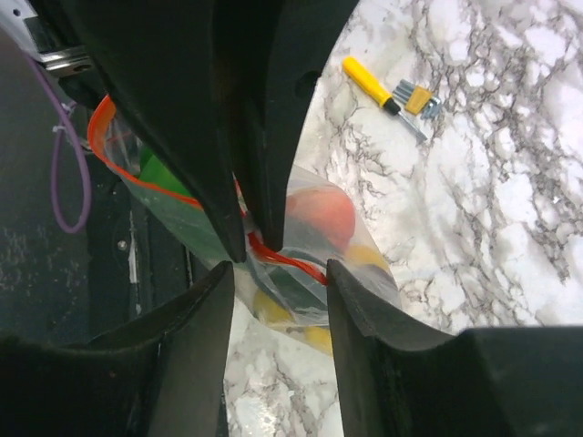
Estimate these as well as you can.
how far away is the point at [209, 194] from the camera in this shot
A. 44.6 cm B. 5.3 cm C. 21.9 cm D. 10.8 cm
D
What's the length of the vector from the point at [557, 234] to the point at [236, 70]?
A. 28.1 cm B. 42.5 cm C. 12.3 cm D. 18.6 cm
B
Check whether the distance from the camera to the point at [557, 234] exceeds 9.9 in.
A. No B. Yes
B
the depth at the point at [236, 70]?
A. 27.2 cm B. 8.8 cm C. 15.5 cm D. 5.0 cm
B
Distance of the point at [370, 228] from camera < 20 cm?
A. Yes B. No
B
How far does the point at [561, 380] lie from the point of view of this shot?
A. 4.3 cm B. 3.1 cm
B
